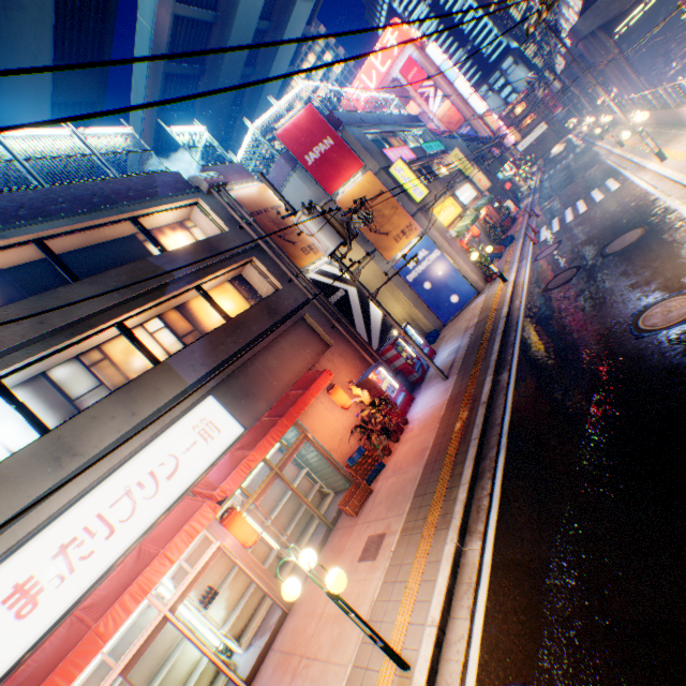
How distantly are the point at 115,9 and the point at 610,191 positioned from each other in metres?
28.7

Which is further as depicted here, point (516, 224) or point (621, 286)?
point (516, 224)

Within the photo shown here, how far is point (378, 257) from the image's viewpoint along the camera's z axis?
739 inches

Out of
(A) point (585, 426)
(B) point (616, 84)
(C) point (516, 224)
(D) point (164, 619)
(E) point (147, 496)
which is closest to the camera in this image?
(A) point (585, 426)

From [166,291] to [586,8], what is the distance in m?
41.8

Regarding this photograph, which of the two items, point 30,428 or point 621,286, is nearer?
point 30,428

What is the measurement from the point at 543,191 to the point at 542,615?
38202 mm

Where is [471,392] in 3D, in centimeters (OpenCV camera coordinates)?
(389, 151, 1041)

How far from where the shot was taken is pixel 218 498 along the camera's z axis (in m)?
7.67

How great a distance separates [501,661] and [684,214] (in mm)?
12377

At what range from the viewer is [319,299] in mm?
14508

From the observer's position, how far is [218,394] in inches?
397

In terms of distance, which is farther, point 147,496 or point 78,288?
point 78,288

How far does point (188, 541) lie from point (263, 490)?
2.70 meters

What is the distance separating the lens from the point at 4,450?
24.3ft

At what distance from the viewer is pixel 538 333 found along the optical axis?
35.2 ft

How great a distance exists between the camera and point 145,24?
2189 cm

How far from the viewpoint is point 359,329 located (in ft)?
48.5

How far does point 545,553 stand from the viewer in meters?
5.07

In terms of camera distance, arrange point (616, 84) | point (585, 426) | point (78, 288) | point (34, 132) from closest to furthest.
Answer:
point (585, 426) < point (78, 288) < point (34, 132) < point (616, 84)

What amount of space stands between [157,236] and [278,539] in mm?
11173

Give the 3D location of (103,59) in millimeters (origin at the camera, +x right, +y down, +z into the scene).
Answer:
(-14842, -17564, 21250)

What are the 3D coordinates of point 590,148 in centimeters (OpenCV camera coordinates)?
(2404, -1893, 3338)
